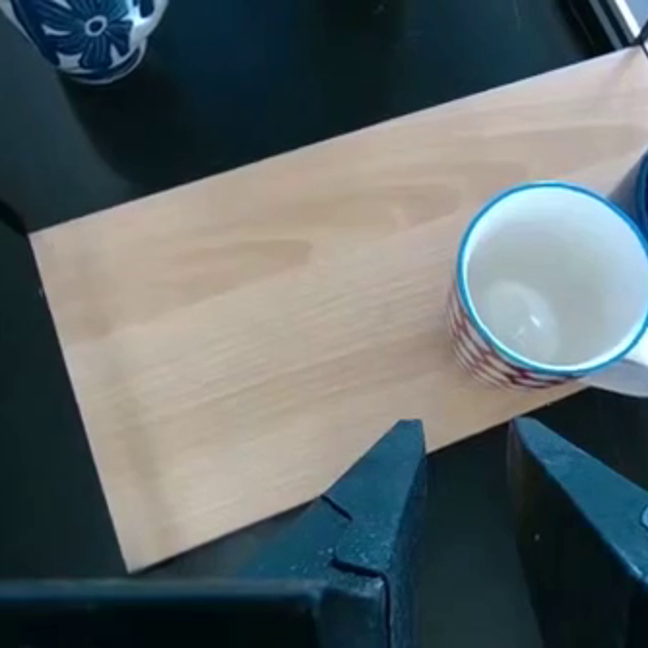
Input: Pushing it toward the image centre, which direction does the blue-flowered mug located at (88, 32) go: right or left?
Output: Right
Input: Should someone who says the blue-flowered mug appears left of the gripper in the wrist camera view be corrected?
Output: No
